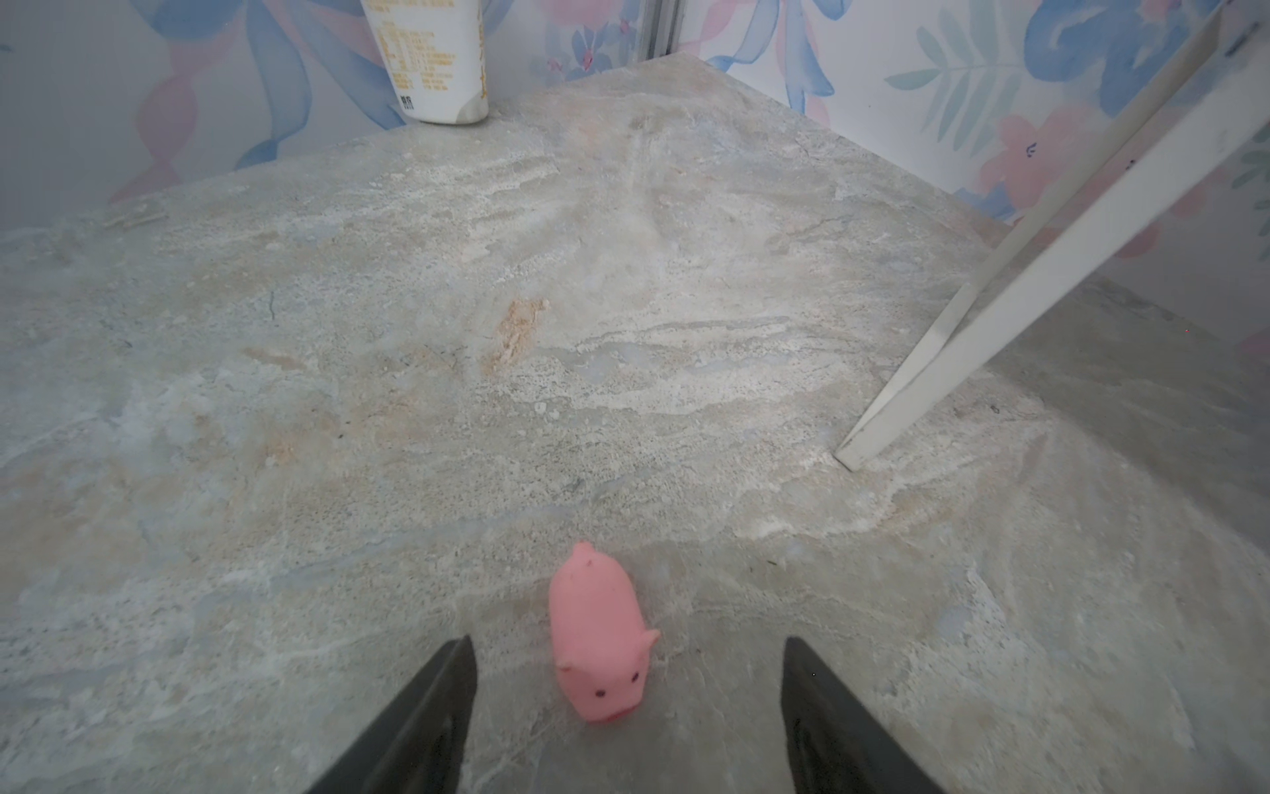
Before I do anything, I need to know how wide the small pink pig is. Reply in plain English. Just about 1.2 inches.
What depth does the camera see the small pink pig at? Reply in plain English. Roughly 5.3 inches from the viewpoint.
